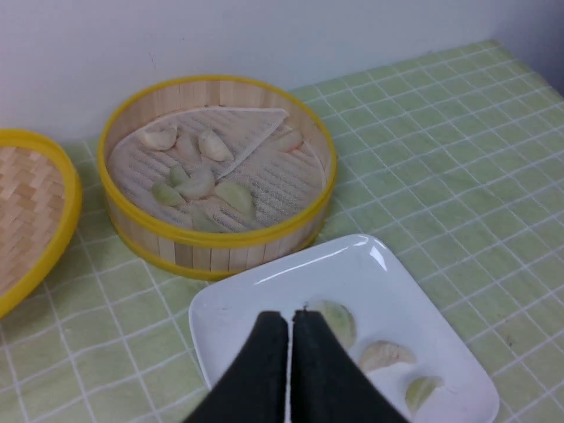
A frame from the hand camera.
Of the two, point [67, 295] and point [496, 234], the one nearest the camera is point [67, 295].
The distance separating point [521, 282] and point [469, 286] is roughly 6.5cm.
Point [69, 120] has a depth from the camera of 63.8cm.
